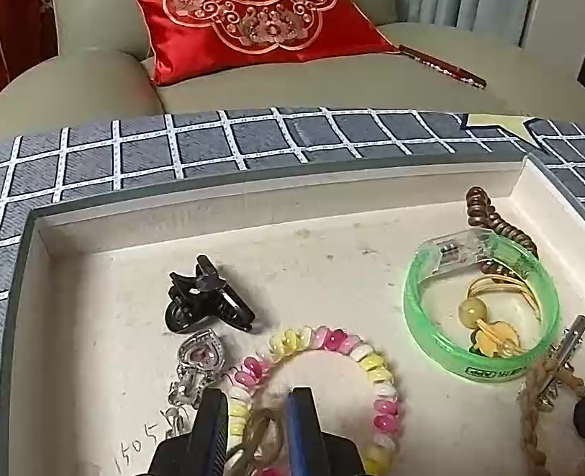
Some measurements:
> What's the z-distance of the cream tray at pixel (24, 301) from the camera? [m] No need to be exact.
Roughly 0.15 m from the viewpoint.
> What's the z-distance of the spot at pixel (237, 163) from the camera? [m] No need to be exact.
Roughly 0.28 m from the viewpoint.
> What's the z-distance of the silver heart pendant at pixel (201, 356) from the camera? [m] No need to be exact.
Roughly 0.16 m from the viewpoint.
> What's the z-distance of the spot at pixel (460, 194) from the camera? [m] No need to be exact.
Roughly 0.26 m from the viewpoint.
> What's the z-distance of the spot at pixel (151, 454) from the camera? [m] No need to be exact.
Roughly 0.14 m from the viewpoint.
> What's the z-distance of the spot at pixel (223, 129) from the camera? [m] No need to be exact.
Roughly 0.31 m from the viewpoint.
